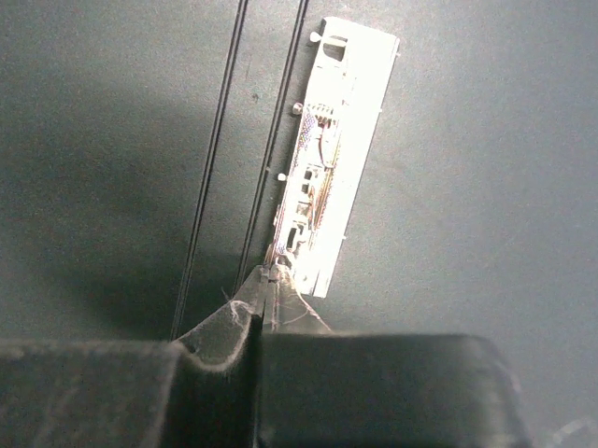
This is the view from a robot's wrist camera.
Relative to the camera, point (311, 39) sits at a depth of 5in.
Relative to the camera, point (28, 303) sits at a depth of 6in.
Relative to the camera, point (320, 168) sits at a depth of 6in.
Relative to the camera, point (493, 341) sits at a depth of 7in.
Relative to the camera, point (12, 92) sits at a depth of 5in.
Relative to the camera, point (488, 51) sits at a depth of 6in.
